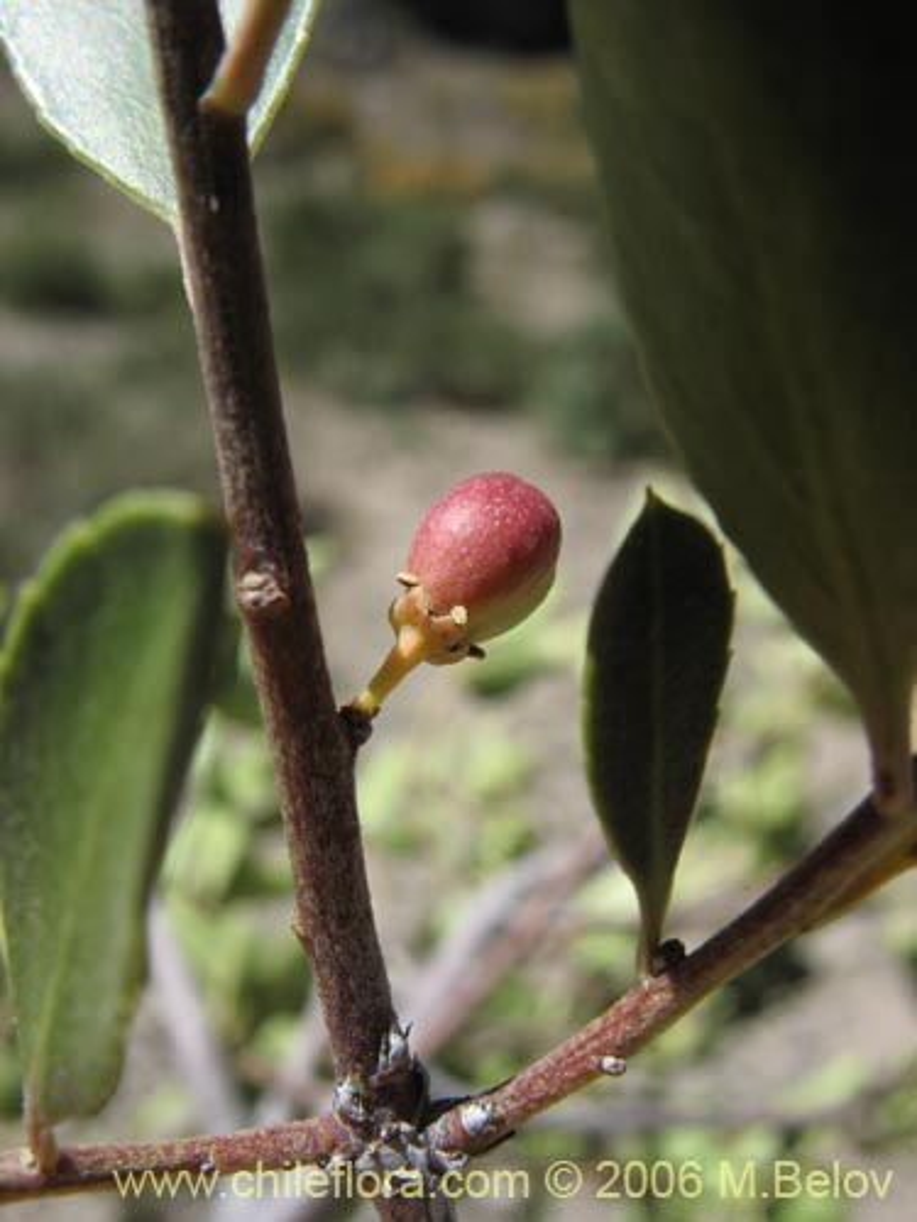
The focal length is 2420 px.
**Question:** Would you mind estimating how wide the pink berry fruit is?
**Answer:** 0.005 metres

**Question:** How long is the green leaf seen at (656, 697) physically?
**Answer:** 0.017 metres

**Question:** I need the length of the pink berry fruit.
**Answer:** 0.010 metres

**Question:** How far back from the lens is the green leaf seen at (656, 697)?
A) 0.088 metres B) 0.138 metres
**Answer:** A)

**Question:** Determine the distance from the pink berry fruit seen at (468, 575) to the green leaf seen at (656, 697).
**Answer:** 0.009 metres

